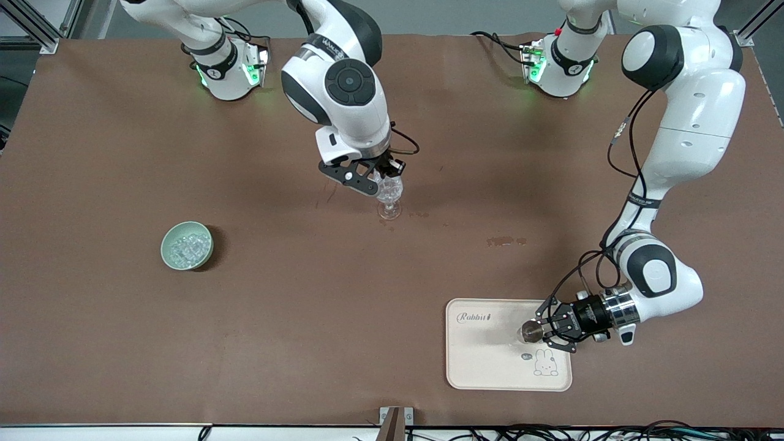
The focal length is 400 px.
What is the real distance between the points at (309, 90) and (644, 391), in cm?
102.1
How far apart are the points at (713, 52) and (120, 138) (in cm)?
151.4
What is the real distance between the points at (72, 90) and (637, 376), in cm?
186.4
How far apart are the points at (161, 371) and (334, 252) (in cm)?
52.0
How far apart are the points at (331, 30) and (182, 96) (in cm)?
93.3
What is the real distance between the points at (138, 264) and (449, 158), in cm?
92.6
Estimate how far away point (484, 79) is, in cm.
130.7
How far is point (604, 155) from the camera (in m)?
1.20
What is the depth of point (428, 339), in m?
1.03
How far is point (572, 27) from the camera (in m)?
1.06
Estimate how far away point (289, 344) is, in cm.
103.0
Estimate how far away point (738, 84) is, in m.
0.66
